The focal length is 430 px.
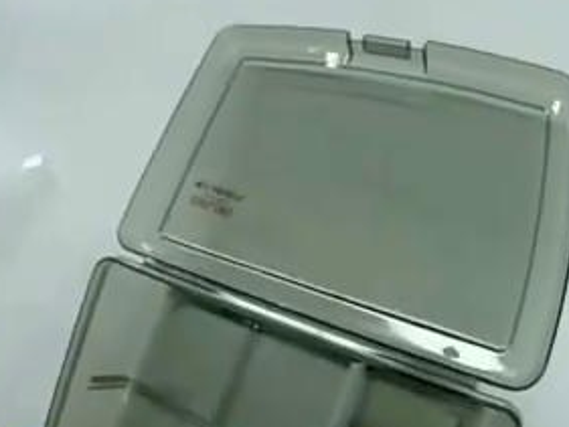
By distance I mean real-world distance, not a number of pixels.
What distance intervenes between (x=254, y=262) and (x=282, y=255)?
11 mm

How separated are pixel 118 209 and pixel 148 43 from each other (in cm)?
11.6

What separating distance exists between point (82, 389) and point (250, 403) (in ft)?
0.238

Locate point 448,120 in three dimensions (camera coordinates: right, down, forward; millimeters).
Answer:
(62, -36, 151)

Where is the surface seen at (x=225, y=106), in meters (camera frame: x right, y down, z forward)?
(-0.025, -0.048, 0.183)

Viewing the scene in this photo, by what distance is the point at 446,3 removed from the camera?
7.65 inches

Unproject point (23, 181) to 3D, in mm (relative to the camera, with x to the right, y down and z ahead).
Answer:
(-183, -27, 262)

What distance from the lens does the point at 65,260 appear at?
0.225 metres

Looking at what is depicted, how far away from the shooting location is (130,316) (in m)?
0.172

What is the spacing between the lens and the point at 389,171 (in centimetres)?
15.2

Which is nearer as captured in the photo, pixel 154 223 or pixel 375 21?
pixel 154 223

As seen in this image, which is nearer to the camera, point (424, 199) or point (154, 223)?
point (424, 199)

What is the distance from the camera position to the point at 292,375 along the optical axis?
16.4cm

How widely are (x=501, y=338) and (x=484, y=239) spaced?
0.109 ft

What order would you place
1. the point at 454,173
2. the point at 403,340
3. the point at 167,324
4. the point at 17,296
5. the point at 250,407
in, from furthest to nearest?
the point at 17,296 → the point at 167,324 → the point at 250,407 → the point at 454,173 → the point at 403,340

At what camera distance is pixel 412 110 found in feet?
0.512

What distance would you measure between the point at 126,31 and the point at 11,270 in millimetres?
185

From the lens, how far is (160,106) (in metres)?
0.234

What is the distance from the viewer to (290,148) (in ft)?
0.549

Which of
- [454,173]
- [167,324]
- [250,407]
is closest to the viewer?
[454,173]

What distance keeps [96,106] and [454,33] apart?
0.715 feet

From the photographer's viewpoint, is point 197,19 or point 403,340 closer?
point 403,340

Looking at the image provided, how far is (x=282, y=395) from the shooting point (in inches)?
6.40
